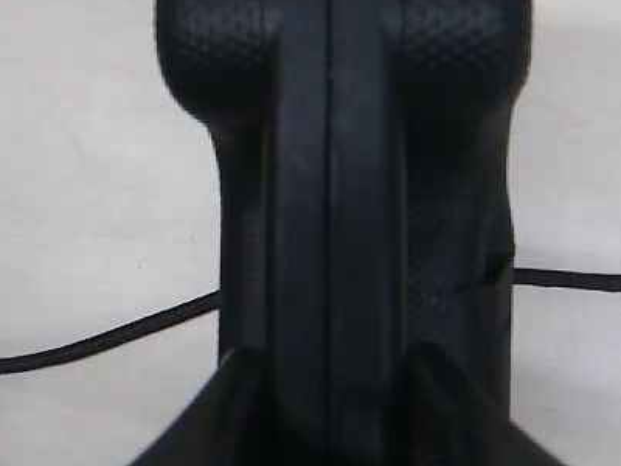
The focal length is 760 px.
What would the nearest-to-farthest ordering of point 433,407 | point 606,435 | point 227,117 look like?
point 433,407, point 227,117, point 606,435

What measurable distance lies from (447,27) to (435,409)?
0.175ft

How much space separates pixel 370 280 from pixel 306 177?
1.7 cm

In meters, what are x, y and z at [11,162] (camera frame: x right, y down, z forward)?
(-0.139, -0.033, 0.357)

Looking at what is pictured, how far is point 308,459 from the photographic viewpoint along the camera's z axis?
10.7 cm

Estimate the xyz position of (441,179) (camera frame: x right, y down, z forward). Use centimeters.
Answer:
(2.4, -1.0, 13.8)

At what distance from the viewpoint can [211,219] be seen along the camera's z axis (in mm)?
338

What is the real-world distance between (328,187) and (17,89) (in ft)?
0.96

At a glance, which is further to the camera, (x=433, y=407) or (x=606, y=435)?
(x=606, y=435)

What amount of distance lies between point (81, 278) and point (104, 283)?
0.037 ft

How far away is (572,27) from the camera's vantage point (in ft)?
1.05

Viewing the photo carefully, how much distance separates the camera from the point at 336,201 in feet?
0.36

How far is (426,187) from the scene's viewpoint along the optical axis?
0.14m

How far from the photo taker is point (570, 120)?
0.32 metres

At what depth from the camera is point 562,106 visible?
1.045 ft

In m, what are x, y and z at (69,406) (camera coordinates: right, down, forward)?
(-0.108, 0.077, 0.344)

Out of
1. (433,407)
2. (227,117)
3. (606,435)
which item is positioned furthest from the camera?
(606,435)

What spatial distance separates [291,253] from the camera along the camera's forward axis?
0.11 m

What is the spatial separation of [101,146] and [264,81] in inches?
9.89

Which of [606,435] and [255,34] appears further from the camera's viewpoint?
[606,435]

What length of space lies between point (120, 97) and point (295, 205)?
0.860 ft

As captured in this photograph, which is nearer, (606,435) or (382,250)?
(382,250)

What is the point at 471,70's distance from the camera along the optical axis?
112 mm
